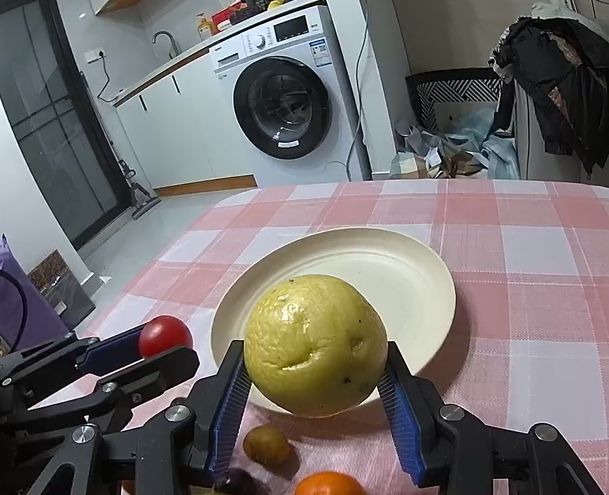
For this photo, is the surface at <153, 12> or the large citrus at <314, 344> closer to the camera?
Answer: The large citrus at <314, 344>.
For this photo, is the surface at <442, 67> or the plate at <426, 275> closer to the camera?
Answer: The plate at <426, 275>.
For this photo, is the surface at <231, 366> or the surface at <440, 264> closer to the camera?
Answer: The surface at <231, 366>.
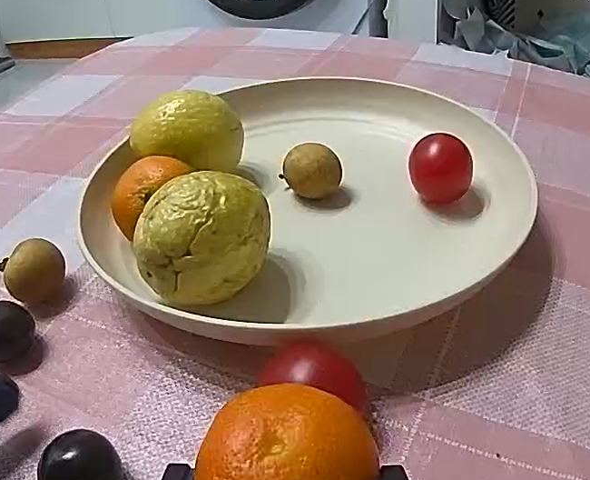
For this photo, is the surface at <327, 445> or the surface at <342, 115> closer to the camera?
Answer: The surface at <327, 445>.
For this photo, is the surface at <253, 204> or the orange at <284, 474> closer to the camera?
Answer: The orange at <284, 474>.
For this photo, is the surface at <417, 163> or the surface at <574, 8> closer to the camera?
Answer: The surface at <417, 163>.
